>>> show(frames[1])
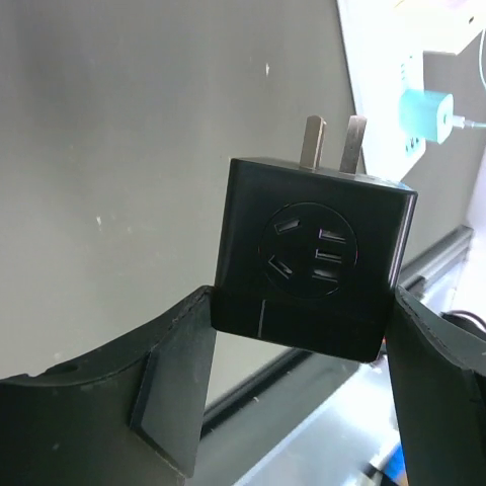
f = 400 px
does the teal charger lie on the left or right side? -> Right
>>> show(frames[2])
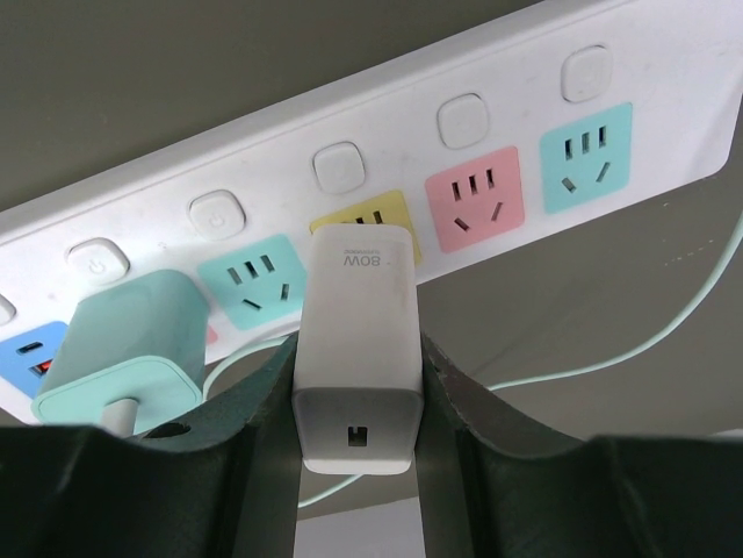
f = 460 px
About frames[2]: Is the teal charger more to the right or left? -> Left
